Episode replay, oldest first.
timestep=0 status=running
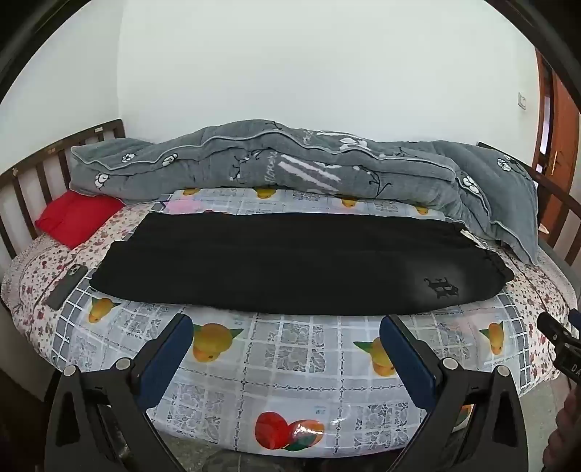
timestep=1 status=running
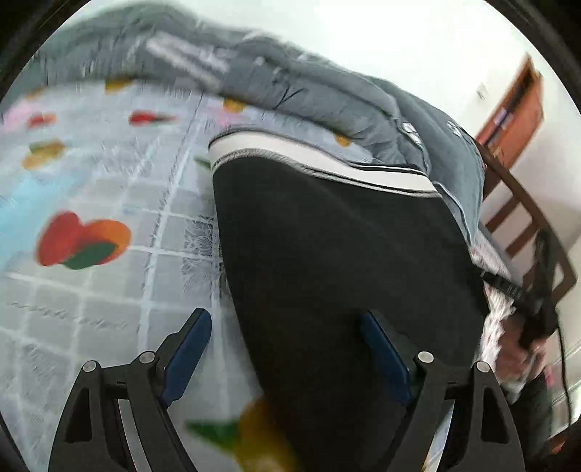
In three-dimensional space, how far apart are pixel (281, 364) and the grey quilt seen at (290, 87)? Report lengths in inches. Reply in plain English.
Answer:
My estimate is 16.7 inches.
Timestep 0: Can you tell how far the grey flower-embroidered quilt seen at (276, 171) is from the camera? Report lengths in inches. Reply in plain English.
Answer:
23.7 inches, roughly.
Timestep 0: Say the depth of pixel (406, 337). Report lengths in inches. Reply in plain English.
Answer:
Roughly 3.2 inches.
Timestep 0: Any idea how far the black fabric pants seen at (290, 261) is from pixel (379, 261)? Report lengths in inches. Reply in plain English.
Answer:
About 6.4 inches.
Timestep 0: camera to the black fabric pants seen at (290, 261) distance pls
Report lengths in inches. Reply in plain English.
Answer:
Its depth is about 15.4 inches.
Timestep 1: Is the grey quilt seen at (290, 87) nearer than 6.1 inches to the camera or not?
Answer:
no
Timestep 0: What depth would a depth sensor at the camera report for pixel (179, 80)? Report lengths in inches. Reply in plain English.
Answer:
Maybe 27.2 inches.
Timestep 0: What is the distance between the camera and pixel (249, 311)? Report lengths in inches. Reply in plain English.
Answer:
About 12.8 inches from the camera.
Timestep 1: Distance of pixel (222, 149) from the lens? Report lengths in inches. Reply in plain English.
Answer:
Its depth is about 6.8 inches.
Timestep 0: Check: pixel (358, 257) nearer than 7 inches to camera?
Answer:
no
